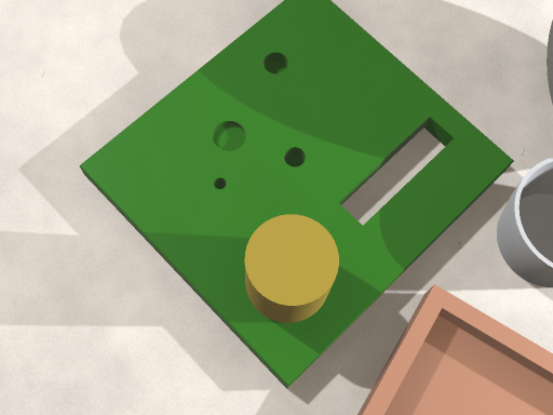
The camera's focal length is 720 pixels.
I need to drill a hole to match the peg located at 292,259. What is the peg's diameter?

About 4 centimeters

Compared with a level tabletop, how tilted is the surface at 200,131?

About 0 degrees

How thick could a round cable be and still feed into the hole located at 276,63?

About 1 centimeter

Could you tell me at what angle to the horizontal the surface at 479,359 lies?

About 0 degrees

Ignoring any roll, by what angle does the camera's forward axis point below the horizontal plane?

About 71 degrees

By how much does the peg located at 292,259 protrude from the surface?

About 4 centimeters

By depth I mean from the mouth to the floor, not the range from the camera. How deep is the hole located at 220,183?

About 1 centimeter

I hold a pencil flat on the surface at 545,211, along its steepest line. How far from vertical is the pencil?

About 90 degrees

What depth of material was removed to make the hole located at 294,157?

About 1 centimeter

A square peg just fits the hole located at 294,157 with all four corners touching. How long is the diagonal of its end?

About 1 centimeter

